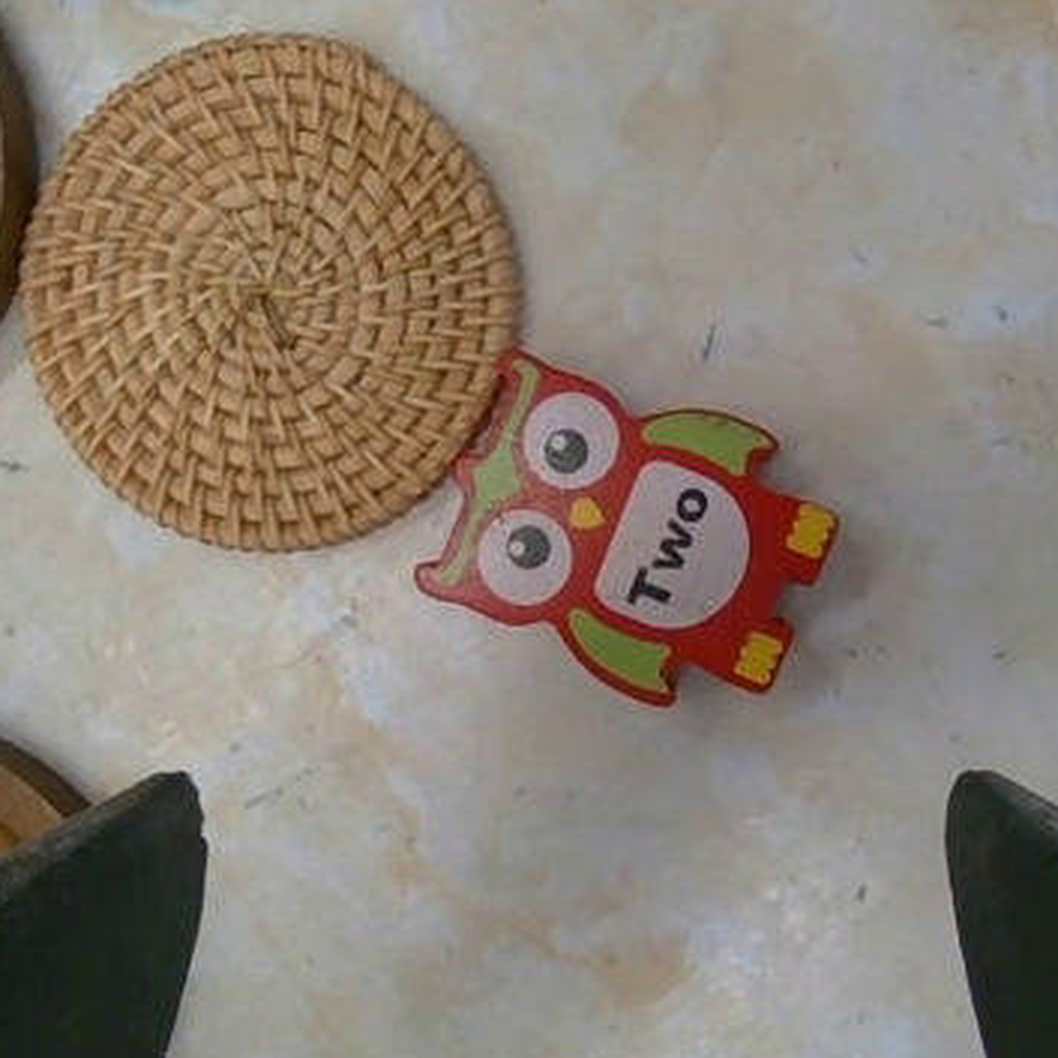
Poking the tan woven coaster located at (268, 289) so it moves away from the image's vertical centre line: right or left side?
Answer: right
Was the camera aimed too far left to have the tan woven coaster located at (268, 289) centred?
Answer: no
